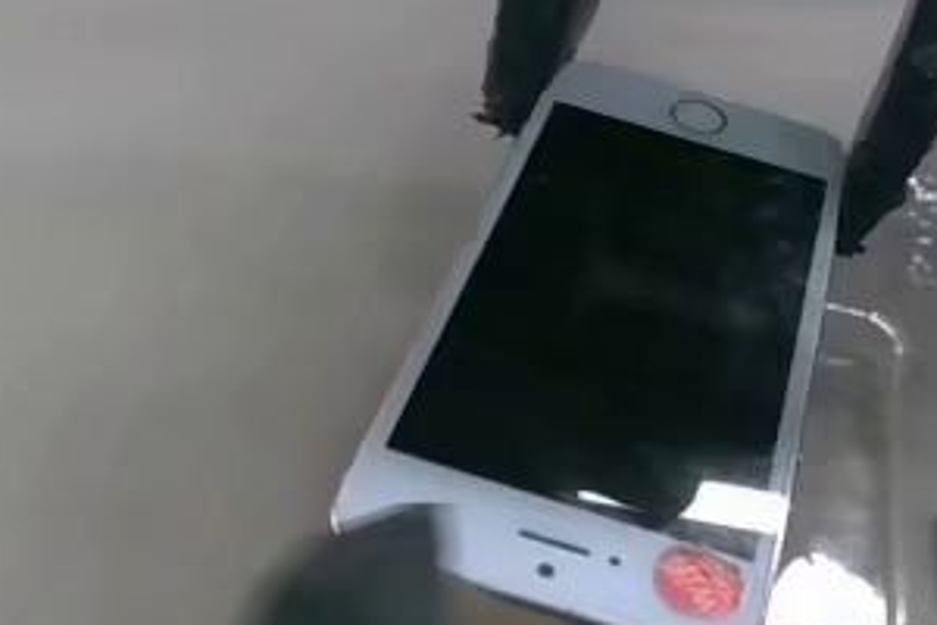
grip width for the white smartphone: 5.8 centimetres
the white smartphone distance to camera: 18.1 centimetres
